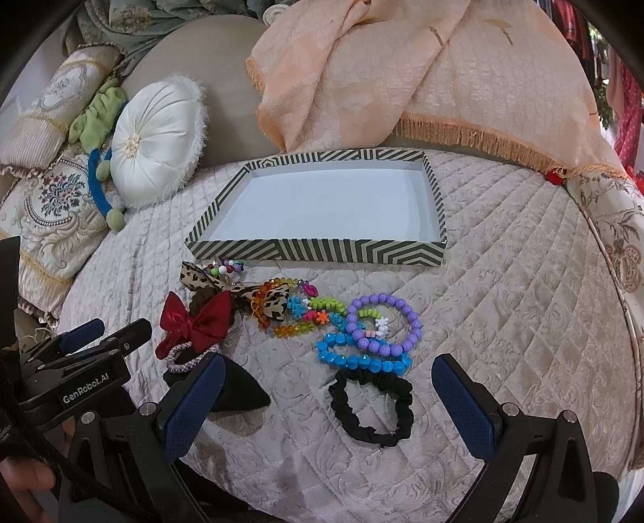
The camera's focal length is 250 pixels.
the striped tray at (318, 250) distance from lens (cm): 26.2
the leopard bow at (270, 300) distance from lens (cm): 23.7
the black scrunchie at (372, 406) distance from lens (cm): 17.3
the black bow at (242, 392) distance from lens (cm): 17.3
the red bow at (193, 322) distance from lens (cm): 22.0
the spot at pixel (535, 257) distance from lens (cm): 22.5
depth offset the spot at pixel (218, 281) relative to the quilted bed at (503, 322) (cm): 6.2
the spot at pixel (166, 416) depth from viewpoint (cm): 6.0
